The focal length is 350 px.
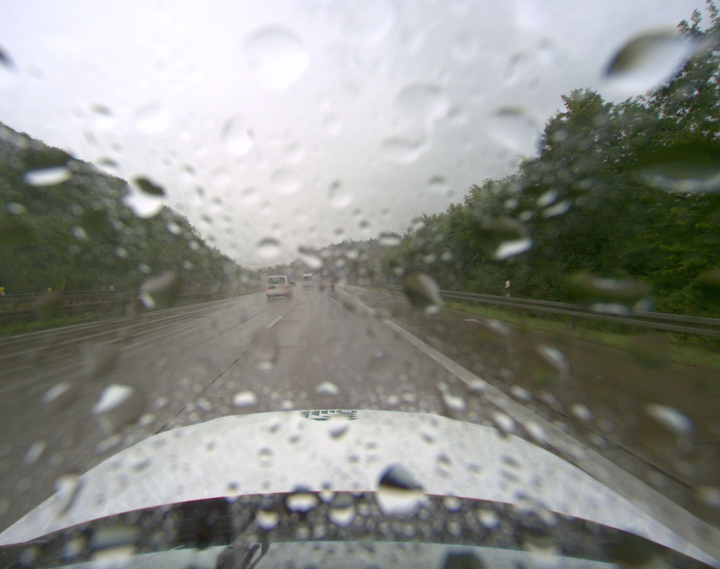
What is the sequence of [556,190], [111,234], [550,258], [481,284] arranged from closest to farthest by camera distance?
[556,190]
[550,258]
[481,284]
[111,234]

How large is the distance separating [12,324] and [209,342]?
30.2 feet

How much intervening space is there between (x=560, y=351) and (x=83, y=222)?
68569mm

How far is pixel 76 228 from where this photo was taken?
5376 centimetres

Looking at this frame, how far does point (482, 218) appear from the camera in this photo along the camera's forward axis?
2279 cm

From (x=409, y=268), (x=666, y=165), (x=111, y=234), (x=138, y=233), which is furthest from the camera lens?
(x=138, y=233)

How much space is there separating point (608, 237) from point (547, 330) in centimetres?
1231

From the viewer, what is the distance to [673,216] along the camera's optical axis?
12.0 m

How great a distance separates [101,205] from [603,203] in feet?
224

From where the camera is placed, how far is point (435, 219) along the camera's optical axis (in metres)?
38.4

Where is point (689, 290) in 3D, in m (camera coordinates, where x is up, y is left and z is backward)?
(-0.16, -9.10, -10.95)

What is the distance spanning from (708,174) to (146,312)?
24.6 m

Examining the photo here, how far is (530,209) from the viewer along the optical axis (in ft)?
58.6

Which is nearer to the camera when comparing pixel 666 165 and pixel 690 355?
pixel 690 355

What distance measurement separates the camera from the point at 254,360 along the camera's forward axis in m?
6.90

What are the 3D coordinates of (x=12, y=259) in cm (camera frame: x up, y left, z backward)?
(286, 4073, -3730)

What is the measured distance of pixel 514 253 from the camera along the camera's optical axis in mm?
20190

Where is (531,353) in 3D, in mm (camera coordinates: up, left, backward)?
(-1318, -3299, -7393)

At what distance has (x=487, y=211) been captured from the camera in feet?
77.8

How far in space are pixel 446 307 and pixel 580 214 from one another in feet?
23.0

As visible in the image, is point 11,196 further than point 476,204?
Yes

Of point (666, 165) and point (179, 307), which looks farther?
point (179, 307)

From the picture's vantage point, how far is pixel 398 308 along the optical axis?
120 feet
